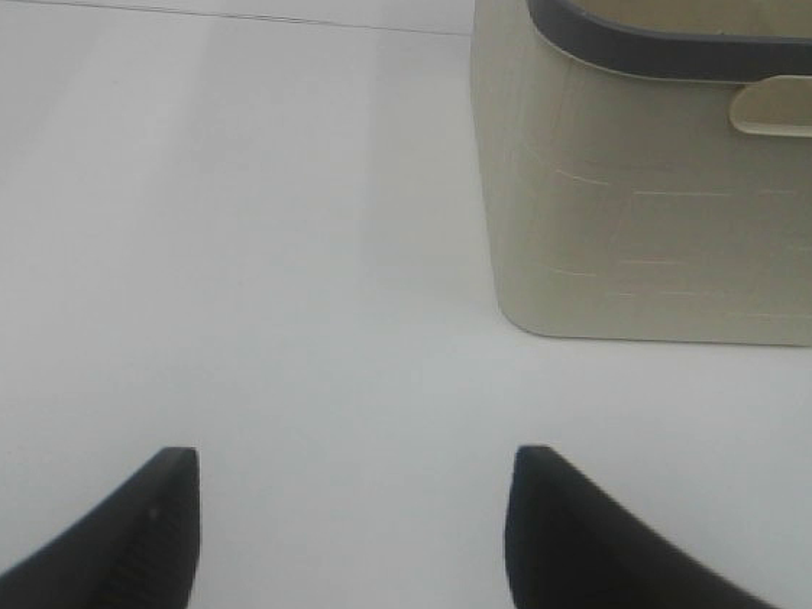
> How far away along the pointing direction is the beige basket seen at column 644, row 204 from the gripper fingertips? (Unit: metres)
0.254 m
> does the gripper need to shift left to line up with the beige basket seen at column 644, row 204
No
